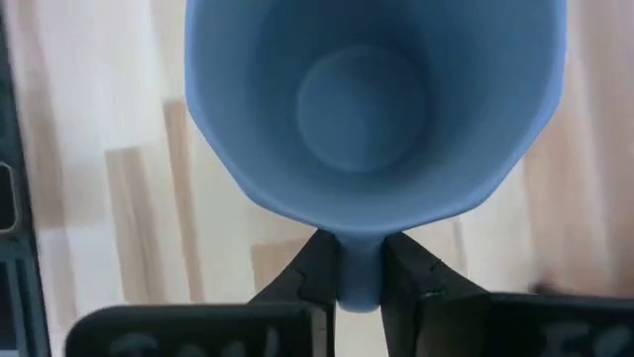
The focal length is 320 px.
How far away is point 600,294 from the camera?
0.197 meters

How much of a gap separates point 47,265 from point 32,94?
0.375ft

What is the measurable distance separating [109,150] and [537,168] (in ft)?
0.904

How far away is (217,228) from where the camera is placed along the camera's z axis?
20.7 centimetres

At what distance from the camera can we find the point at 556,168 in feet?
0.653

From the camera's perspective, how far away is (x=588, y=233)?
7.78 inches

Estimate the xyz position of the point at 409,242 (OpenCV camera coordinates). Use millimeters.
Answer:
(25, 17, 89)

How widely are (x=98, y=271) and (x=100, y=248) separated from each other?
0.015 m

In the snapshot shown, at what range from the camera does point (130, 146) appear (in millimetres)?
210

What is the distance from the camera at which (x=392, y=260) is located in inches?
3.13

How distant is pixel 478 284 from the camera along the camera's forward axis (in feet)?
0.655

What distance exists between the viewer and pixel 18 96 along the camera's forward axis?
0.214 m

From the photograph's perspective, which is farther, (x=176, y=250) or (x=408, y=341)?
(x=176, y=250)

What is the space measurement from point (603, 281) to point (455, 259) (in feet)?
0.301

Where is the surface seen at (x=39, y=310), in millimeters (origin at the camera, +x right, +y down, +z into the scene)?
(-184, 86, 211)

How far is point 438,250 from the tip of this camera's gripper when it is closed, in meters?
0.115

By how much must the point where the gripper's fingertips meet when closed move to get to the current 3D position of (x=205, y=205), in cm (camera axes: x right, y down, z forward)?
(-8.3, -0.2, 9.8)

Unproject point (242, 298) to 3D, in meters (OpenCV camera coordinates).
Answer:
(-0.048, 0.076, 0.205)

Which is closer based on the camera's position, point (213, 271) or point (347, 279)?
point (347, 279)

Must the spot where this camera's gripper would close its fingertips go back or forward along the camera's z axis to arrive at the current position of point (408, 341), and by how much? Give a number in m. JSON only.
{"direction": "back", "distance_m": 0.038}

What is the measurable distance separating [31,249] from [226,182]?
137 millimetres

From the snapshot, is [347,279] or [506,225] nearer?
[347,279]

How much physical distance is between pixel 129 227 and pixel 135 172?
0.037 meters

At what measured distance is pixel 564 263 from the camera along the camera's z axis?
7.79 inches

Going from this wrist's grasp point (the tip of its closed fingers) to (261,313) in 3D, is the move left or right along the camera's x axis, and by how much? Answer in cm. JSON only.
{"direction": "left", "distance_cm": 1.7}
